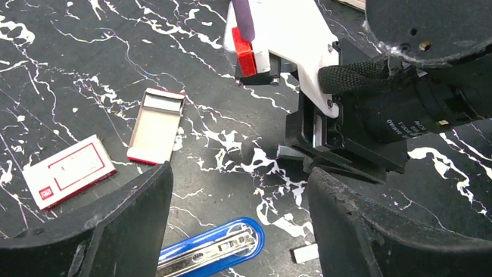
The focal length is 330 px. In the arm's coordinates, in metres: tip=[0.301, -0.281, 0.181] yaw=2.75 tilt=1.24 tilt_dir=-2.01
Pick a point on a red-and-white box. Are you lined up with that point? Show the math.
Red-and-white box: at (77, 166)
Where the gripper would land if lowered straight down: (215, 214)
Error right in the picture ≈ -0.123 m
Error up in the picture ≈ 0.038 m
Picture right, in the arm's axes = (cos(yaw), sin(yaw)) = (cos(2.75), sin(2.75)) = (-0.924, 0.382)
Picture up, in the arm's axes = (-sin(yaw), cos(yaw)) = (-0.382, -0.924)
Move = error right * picture right + error up * picture up = -0.123 * (-0.924, 0.382) + 0.038 * (-0.382, -0.924) = (0.099, -0.082) m
New position = tip + move = (0.301, -0.281) + (0.099, -0.082) = (0.400, -0.363) m
Length of the move = sqrt(0.099^2 + (-0.082)^2) = 0.129 m
Lined up (within 0.02 m)? 0.129 >= 0.02, so no
